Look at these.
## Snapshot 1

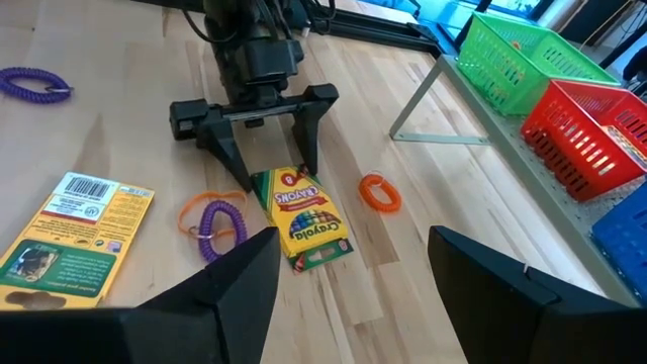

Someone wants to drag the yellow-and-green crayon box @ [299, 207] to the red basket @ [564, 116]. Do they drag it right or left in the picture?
right
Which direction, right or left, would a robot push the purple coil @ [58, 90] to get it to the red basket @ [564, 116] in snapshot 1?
right
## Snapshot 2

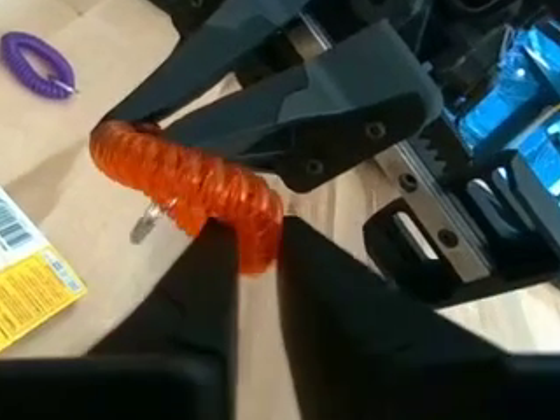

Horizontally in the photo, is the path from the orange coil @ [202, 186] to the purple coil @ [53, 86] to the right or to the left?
left
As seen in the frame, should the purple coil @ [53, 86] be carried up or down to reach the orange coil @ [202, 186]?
down
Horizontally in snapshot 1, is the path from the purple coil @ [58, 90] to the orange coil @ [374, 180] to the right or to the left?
right
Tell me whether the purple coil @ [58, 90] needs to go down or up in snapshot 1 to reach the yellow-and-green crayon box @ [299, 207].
down
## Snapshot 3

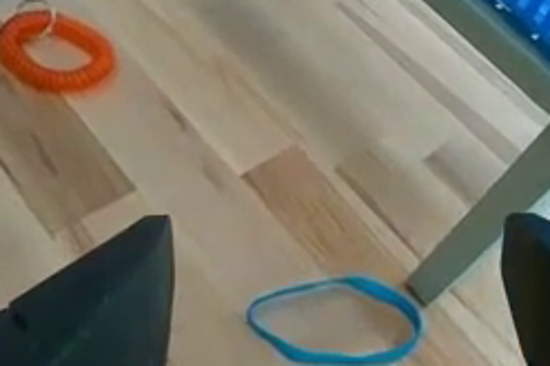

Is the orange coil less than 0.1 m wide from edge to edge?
Yep.
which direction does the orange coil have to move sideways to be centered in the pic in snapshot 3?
right
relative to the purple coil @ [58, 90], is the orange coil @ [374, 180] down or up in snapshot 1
down
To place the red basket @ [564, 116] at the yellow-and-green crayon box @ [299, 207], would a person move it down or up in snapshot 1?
down
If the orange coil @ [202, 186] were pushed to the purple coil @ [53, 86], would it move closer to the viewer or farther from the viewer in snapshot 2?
farther
